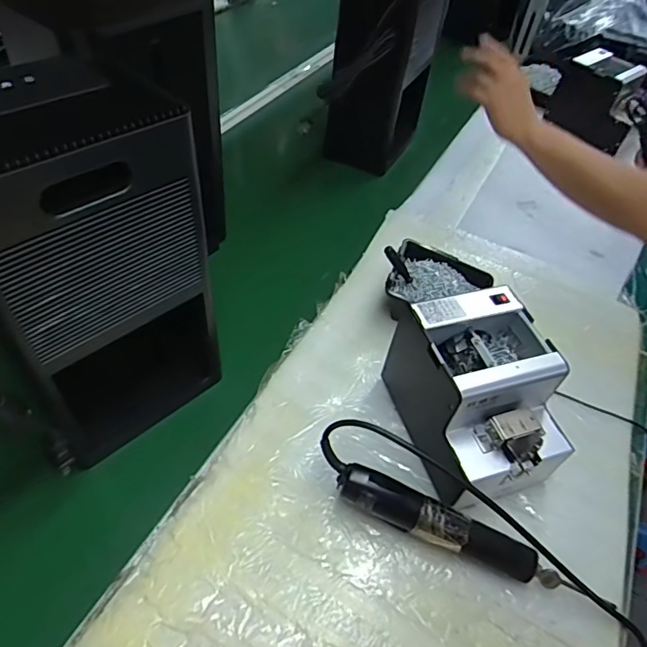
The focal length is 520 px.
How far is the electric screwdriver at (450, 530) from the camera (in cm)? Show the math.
Edge pixels: (337, 475), (536, 575)
Real size parallel to the image plane ≈ 21.9 cm
Size in the image = √((536 − 337)² + (575 − 475)²) = 223 px
Distance from the camera = focal length × real size ÷ size in the image = 520 × 21.9 ÷ 223 = 51.1 cm
